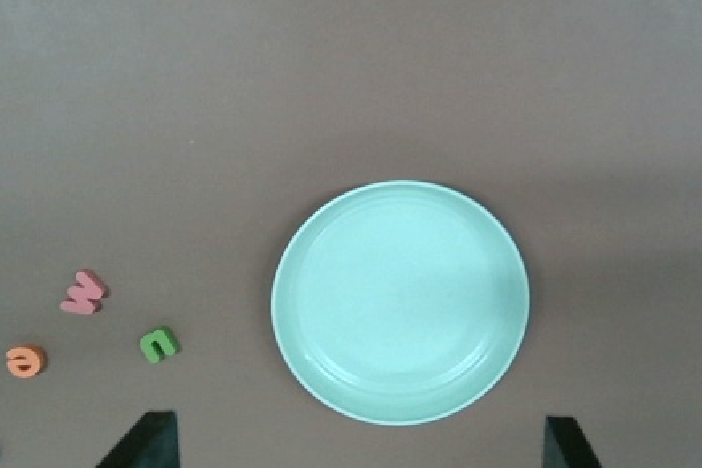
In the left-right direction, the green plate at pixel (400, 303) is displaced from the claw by 0.009 metres to the right.
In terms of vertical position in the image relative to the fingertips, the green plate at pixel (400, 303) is further up.
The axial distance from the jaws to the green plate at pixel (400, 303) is 0.334 metres.
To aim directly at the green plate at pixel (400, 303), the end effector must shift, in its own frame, down.
